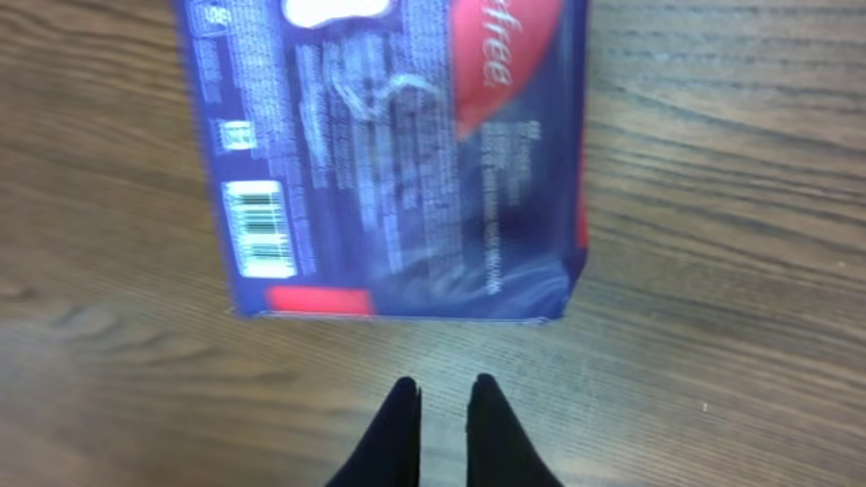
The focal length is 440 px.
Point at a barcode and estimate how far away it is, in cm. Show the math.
Location: (260, 226)
Endpoints: (249, 180), (267, 277)
Apparent size = sqrt((267 - 249)**2 + (277 - 180)**2) = 99 px
Real size ~ 3.2 cm
Distance = focal length * real size / apparent size = 440 * 3.2 / 99 = 14.2 cm
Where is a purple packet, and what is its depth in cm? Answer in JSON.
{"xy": [405, 149], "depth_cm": 12.0}
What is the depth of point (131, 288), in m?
0.242
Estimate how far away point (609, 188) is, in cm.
16.4
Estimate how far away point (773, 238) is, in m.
0.155
